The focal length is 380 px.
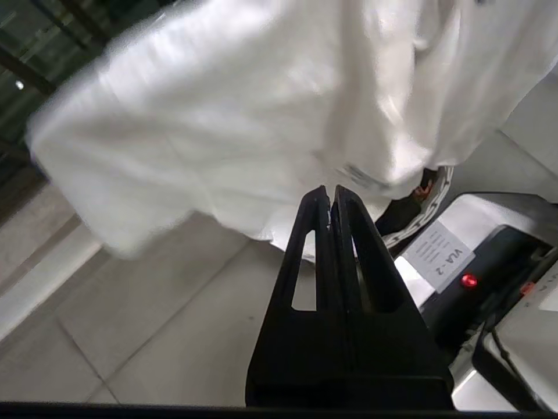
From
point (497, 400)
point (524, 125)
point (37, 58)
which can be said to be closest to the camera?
point (497, 400)

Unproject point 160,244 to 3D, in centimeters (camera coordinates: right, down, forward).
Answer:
(-32.4, 9.5, 104.6)

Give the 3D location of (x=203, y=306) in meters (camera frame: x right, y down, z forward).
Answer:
(-0.200, 0.259, 1.006)

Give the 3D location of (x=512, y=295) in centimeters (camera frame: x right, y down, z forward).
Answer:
(31.3, 11.6, 48.7)

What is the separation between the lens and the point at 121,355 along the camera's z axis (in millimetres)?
1014

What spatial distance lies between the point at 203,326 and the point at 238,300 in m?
0.116

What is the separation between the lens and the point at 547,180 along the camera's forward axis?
2.991 ft

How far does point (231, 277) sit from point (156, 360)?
0.293m

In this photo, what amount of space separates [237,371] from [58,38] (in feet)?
2.652

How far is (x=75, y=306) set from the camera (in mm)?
1061

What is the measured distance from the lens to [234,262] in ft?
3.337

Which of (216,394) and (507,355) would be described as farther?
(216,394)

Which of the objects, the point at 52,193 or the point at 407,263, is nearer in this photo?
the point at 407,263

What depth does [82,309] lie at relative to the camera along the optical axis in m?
1.056

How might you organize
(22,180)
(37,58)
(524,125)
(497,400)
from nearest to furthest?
(497,400), (37,58), (22,180), (524,125)

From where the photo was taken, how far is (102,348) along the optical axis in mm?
1026

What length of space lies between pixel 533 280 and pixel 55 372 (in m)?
1.147

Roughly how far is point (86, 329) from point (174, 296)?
10.25 inches

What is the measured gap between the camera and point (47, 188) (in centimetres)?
82.2

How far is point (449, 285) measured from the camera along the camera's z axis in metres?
0.661

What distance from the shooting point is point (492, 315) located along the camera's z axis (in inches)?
19.17

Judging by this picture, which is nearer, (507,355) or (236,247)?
(507,355)

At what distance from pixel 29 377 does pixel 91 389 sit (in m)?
0.185
